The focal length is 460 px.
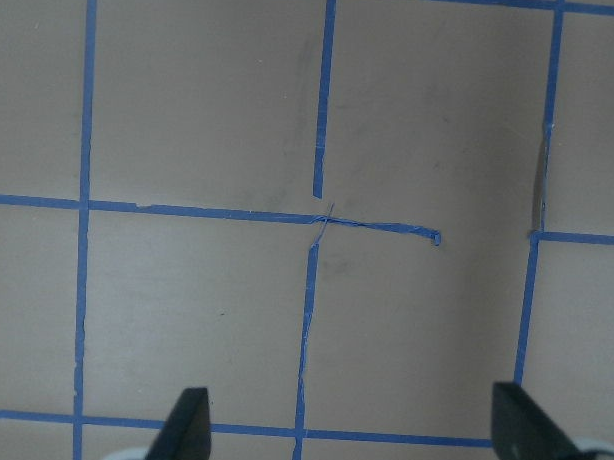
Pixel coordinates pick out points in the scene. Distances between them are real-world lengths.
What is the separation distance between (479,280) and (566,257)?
9.8 cm

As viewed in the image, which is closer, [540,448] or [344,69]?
[540,448]

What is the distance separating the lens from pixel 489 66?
0.48 meters

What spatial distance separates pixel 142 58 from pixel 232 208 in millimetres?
179

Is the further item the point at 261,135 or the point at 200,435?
the point at 261,135

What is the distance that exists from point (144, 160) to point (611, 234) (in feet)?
1.67

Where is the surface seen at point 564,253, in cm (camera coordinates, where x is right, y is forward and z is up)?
(28.1, 49.8, -2.6)

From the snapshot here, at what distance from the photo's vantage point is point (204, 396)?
143 millimetres

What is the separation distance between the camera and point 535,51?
47.4cm

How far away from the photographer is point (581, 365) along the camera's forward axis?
512mm

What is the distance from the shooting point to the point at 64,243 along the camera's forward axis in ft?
1.64

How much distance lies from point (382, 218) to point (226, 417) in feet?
0.92

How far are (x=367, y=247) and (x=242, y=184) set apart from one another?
0.15 m

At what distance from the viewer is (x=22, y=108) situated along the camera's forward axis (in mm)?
481

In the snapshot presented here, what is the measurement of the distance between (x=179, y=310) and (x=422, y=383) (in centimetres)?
28.1

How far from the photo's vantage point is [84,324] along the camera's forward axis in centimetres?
51.0

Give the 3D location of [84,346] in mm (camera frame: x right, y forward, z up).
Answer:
(-244, 513, -128)

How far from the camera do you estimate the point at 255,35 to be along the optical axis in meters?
0.47

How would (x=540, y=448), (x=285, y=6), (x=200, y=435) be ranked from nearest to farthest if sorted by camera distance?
(x=540, y=448) < (x=200, y=435) < (x=285, y=6)

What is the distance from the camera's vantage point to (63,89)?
480mm

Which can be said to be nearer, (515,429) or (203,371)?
(515,429)

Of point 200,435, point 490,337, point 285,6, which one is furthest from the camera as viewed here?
point 490,337

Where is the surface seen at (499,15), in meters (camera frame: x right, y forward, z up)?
(0.199, 0.470, 0.222)
